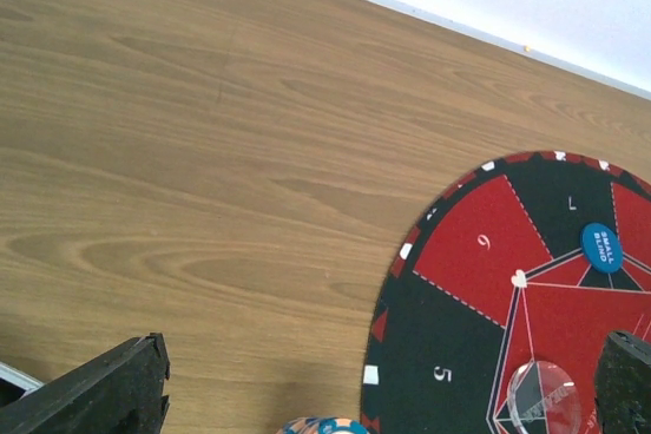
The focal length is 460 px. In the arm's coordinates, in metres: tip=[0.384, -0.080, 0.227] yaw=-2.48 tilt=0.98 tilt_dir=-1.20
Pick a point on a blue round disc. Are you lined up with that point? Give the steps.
Blue round disc: at (602, 245)
Where the gripper would land, going straight down: (237, 412)
Error right in the image ≈ 0.315 m
Error up in the image ≈ 0.145 m
Image right, in the arm's axes = (cos(yaw), sin(yaw)) = (cos(-2.48), sin(-2.48)) = (-0.789, -0.614)
Image up, in the arm's axes = (-sin(yaw), cos(yaw)) = (0.614, -0.789)
Move = error right * image right + error up * image up = 0.315 * (-0.789, -0.614) + 0.145 * (0.614, -0.789) = (-0.160, -0.308) m
Goal = tip + move = (0.384, -0.080) + (-0.160, -0.308) = (0.224, -0.388) m
Distance to move = sqrt((-0.160)^2 + (-0.308)^2) = 0.347 m
Lined up (within 0.02 m)? 0.347 >= 0.02, so no
